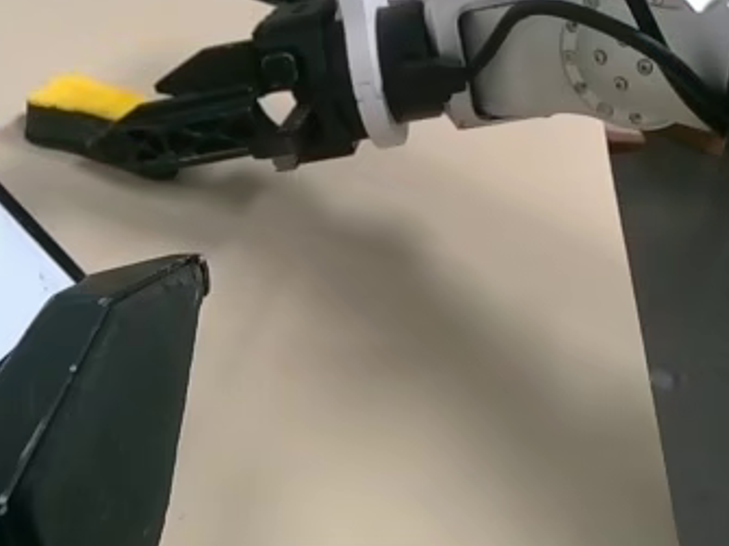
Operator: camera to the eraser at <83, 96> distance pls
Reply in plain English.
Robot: The eraser at <83, 96> lies at roughly 41.6 centimeters from the camera.
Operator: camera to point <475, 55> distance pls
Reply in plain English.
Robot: Point <475, 55> lies at roughly 33.7 centimeters from the camera.
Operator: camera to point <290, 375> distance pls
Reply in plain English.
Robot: Point <290, 375> lies at roughly 33.6 centimeters from the camera.
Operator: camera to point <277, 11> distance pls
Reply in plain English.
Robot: Point <277, 11> lies at roughly 36.4 centimeters from the camera.
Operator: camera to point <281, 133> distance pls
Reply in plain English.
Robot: Point <281, 133> lies at roughly 37.1 centimeters from the camera.
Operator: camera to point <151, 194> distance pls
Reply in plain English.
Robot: Point <151, 194> lies at roughly 40.5 centimeters from the camera.
